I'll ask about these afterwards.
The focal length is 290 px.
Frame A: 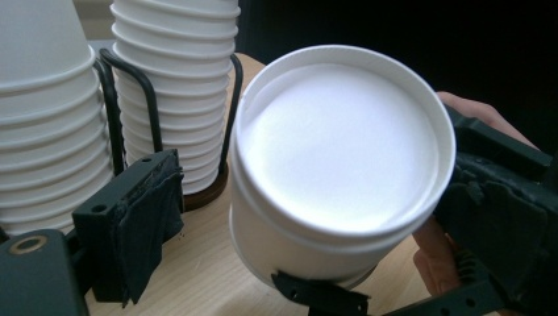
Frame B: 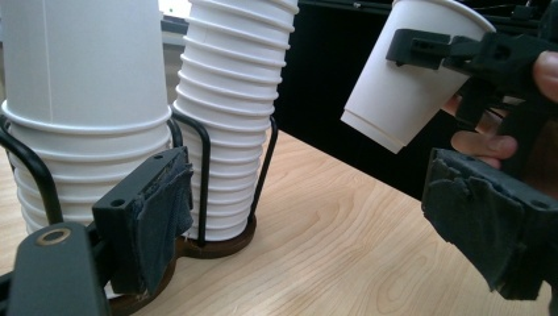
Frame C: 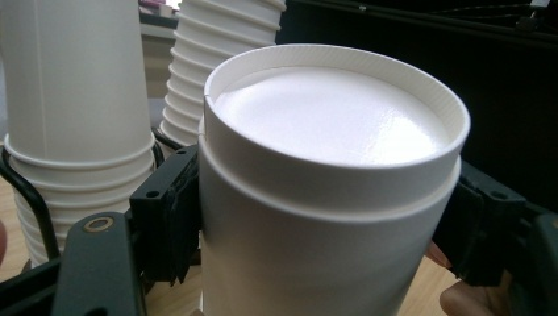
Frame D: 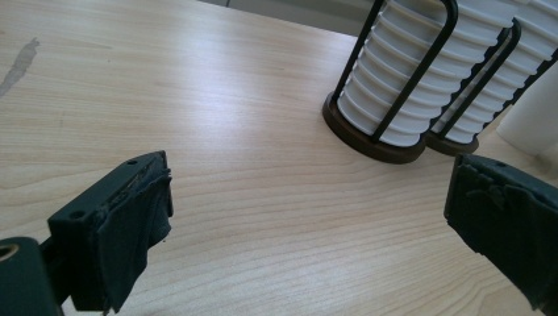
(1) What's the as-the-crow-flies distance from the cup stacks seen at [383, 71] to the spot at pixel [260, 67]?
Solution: 5.8 inches.
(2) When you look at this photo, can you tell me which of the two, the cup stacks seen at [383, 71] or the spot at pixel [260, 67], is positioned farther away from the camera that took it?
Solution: The spot at pixel [260, 67].
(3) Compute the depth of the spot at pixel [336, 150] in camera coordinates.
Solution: 9.7 inches.
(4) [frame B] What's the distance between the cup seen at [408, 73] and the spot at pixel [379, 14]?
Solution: 38.0 inches.
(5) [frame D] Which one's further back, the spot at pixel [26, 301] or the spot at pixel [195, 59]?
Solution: The spot at pixel [195, 59].
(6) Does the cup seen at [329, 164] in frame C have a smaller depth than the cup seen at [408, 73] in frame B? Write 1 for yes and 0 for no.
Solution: 1
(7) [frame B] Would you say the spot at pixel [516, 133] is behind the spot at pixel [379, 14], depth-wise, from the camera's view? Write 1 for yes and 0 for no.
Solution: 0
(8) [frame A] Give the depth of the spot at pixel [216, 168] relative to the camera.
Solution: 11.0 inches.
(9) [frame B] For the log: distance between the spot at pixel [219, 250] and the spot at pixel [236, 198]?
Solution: 2.1 inches.
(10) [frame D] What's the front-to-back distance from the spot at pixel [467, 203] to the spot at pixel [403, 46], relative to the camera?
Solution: 4.9 inches.
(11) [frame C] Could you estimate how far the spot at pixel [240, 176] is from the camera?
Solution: 2.4 inches.
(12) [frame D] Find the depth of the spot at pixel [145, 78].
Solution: 9.4 inches.
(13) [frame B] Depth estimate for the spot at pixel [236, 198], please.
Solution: 10.3 inches.
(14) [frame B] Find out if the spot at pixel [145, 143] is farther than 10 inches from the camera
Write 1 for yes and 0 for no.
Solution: 0
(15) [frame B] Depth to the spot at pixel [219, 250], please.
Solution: 10.5 inches.
